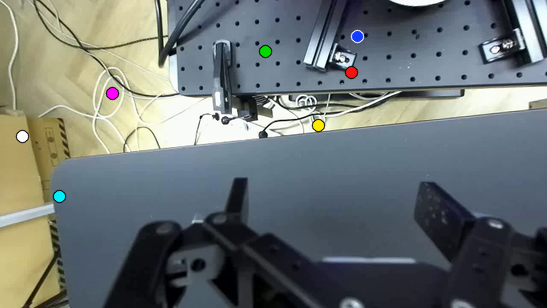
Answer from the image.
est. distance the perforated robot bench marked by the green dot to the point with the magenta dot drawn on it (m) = 1.251
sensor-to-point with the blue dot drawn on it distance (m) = 0.428
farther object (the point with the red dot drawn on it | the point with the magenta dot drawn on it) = point with the magenta dot drawn on it
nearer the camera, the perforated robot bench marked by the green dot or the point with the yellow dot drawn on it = perforated robot bench marked by the green dot
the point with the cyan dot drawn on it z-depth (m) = 0.592
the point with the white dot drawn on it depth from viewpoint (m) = 1.336
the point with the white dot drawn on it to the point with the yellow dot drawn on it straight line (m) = 1.249
